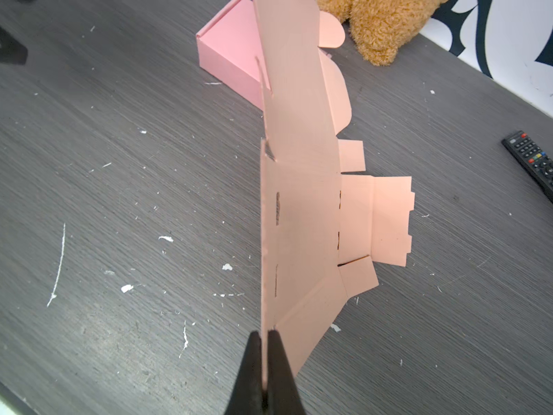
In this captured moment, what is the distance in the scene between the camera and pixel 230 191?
0.287m

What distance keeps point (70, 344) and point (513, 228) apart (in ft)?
1.842

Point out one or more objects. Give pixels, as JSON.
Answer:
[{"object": "paper box", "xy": [300, 215]}]

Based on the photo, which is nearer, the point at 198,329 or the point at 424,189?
the point at 198,329

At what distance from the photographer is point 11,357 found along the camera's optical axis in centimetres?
20.2

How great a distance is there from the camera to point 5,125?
260 mm

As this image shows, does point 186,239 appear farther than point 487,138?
No

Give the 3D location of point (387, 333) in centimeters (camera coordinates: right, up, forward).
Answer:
(12.6, -13.5, 27.3)

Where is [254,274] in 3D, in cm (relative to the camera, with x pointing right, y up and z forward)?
(-2.7, -7.1, 26.4)

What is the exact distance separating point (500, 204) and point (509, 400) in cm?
23.1

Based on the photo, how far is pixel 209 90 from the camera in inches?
12.76

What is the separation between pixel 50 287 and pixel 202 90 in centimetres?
28.0

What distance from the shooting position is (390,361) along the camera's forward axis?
26.4 centimetres

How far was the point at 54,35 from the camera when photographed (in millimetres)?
305

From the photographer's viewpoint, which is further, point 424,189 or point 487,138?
point 487,138

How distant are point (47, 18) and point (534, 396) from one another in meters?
0.769

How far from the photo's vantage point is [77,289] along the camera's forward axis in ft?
0.746

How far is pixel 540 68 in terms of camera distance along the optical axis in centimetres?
43.4
